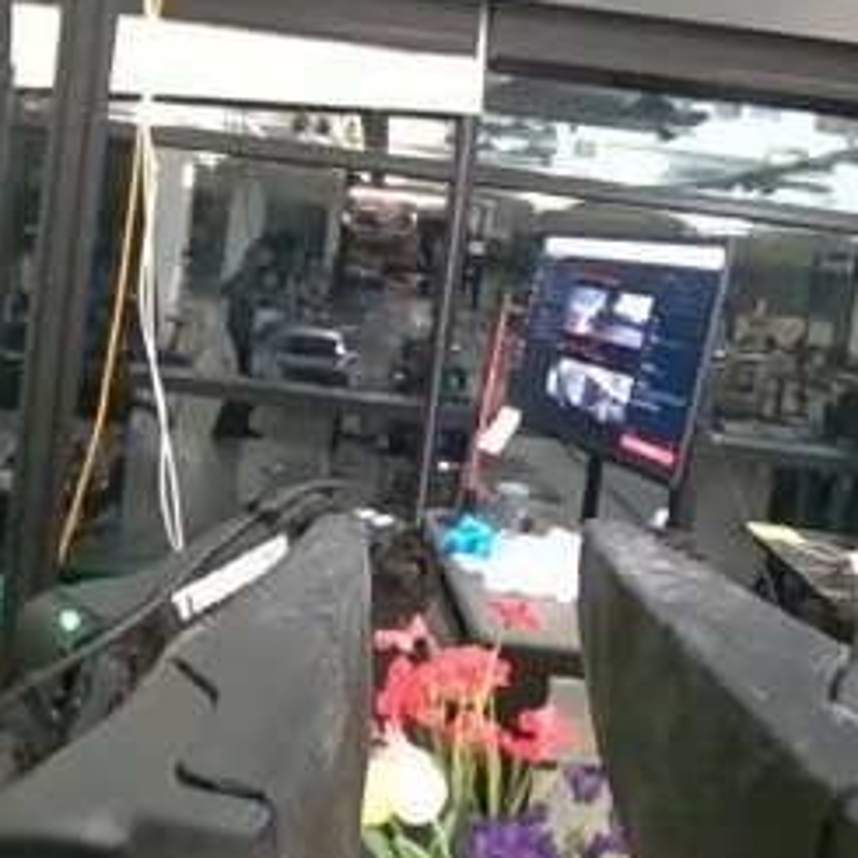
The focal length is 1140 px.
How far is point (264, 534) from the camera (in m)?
0.788
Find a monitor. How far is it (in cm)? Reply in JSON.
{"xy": [621, 316], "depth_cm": 157.0}
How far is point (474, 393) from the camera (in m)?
3.613
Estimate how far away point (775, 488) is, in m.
3.620
